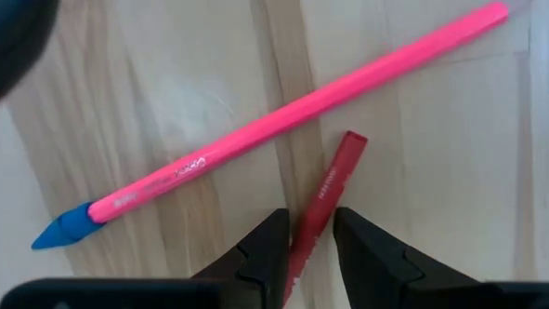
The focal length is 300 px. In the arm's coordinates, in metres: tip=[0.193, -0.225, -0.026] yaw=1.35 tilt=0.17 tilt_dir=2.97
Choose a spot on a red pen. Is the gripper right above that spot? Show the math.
Red pen: pixel (339, 172)
Spot straight below the gripper: (314, 223)
Offset right in the image ≈ 0.005 m
Offset up in the image ≈ 0.023 m
Image right, in the arm's axes = (cos(yaw), sin(yaw)) = (cos(1.35), sin(1.35)) = (0.219, 0.976)
Image up, in the arm's axes = (-sin(yaw), cos(yaw)) = (-0.976, 0.219)
Move = offset right * image right + offset up * image up = 0.005 * (0.219, 0.976) + 0.023 * (-0.976, 0.219) = (-0.021, 0.010) m
Goal = tip + move = (0.193, -0.225) + (-0.021, 0.010) = (0.172, -0.215) m
Length of the move = sqrt((-0.021)^2 + 0.010^2) = 0.023 m
Lined up (within 0.02 m)? 0.023 >= 0.02, so no
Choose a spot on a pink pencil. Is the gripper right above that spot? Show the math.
Pink pencil: pixel (294, 106)
Spot straight below the gripper: (314, 223)
Offset right in the image ≈ -0.007 m
Offset up in the image ≈ 0.041 m
Image right, in the arm's axes = (cos(yaw), sin(yaw)) = (cos(1.35), sin(1.35)) = (0.219, 0.976)
Image up, in the arm's axes = (-sin(yaw), cos(yaw)) = (-0.976, 0.219)
Move = offset right * image right + offset up * image up = -0.007 * (0.219, 0.976) + 0.041 * (-0.976, 0.219) = (-0.042, 0.002) m
Goal = tip + move = (0.193, -0.225) + (-0.042, 0.002) = (0.151, -0.223) m
Length of the move = sqrt((-0.042)^2 + 0.002^2) = 0.042 m
Lined up (within 0.02 m)? 0.042 >= 0.02, so no
